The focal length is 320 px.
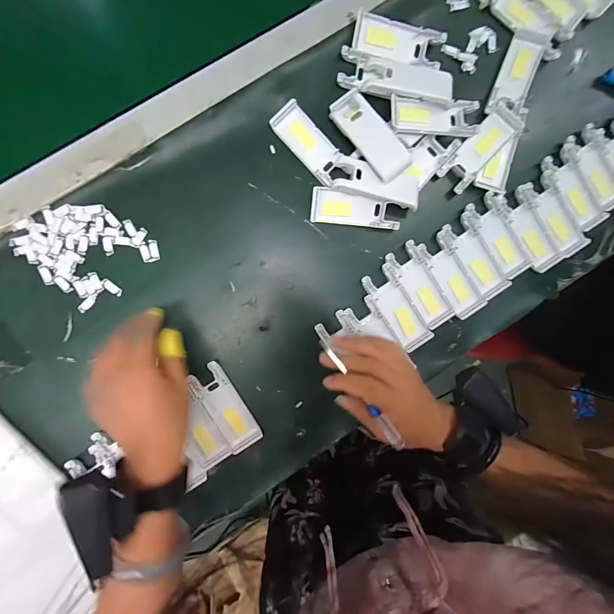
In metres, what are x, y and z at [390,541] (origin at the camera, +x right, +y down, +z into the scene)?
(0.104, 0.290, 0.394)

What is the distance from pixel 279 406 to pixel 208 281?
17.2 cm

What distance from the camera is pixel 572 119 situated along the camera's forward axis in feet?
1.312

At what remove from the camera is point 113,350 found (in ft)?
0.920

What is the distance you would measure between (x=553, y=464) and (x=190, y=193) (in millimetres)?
519

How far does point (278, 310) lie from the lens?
37.9 cm

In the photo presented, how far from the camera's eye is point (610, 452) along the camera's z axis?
4.067 feet

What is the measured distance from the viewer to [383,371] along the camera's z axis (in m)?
0.309

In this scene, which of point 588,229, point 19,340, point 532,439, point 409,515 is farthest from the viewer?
point 532,439

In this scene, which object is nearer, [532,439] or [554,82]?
[554,82]

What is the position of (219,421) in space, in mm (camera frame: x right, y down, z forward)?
(-102, 134, 370)

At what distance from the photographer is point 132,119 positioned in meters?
0.343

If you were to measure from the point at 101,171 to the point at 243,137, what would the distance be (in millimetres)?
158

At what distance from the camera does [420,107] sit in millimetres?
364

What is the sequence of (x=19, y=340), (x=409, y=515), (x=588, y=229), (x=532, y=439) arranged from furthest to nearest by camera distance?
(x=532, y=439)
(x=588, y=229)
(x=19, y=340)
(x=409, y=515)

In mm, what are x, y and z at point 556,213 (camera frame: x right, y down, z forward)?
(314, -118, 400)

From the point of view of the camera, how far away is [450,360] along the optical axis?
39.7 cm

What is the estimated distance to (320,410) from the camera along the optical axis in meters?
0.383

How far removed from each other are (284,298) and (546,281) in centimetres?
33.0

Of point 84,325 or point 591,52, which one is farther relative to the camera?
point 591,52

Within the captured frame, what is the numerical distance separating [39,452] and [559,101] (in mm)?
749

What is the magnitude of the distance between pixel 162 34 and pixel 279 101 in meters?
0.595

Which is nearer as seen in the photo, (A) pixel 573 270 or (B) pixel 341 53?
(B) pixel 341 53
